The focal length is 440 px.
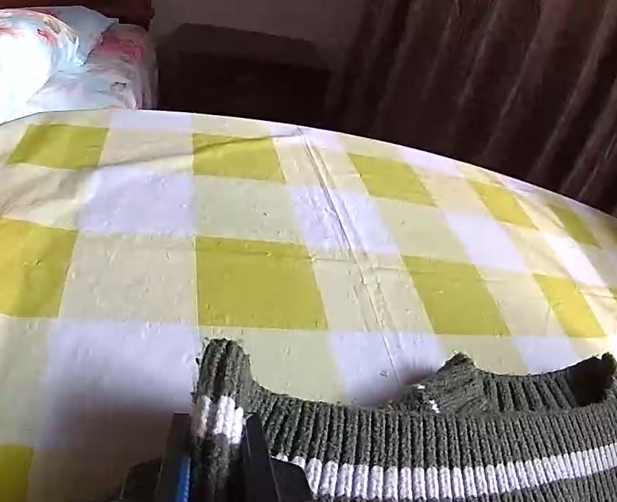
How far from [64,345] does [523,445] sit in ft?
0.59

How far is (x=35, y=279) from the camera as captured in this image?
0.520 ft

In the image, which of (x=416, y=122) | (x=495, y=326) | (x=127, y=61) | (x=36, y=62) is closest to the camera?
(x=495, y=326)

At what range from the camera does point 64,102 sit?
0.71 m

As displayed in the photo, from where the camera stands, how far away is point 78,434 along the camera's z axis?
0.12 metres

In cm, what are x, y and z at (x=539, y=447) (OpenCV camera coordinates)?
(9.6, 7.2, 14.6)

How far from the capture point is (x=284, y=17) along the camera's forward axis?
145.3 centimetres

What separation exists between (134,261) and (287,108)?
126.4cm

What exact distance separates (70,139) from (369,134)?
4.026ft

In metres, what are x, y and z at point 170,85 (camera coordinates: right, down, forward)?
(-0.402, -0.524, 1.263)

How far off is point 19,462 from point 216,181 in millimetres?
183

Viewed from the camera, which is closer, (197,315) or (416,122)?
(197,315)

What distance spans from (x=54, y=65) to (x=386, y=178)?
79.6 cm

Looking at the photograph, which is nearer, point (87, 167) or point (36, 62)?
point (87, 167)

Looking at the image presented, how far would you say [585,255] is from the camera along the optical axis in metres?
0.35

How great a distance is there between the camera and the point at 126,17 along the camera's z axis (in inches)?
48.88

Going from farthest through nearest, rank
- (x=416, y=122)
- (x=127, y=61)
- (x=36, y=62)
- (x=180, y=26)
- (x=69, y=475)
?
(x=180, y=26) → (x=416, y=122) → (x=127, y=61) → (x=36, y=62) → (x=69, y=475)

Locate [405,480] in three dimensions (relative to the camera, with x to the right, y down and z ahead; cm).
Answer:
(3.4, 7.0, 12.4)

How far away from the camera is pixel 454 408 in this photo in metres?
0.15

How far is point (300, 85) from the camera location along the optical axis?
4.357ft

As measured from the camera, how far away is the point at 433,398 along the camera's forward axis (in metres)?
0.15

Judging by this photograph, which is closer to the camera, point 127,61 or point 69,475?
point 69,475

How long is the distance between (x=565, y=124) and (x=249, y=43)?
104.4 cm
